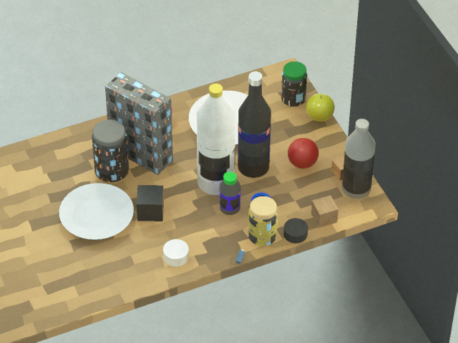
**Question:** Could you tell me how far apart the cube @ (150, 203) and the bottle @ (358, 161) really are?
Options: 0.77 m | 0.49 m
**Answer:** 0.49 m

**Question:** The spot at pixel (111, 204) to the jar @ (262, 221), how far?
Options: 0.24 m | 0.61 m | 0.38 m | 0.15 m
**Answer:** 0.38 m

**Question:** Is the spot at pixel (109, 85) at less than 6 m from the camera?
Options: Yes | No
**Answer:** Yes

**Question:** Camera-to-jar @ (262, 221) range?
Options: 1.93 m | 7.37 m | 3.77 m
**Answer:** 3.77 m

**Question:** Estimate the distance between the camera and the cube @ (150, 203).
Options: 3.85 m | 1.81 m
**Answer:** 3.85 m

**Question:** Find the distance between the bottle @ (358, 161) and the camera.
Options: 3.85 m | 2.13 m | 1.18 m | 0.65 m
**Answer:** 3.85 m

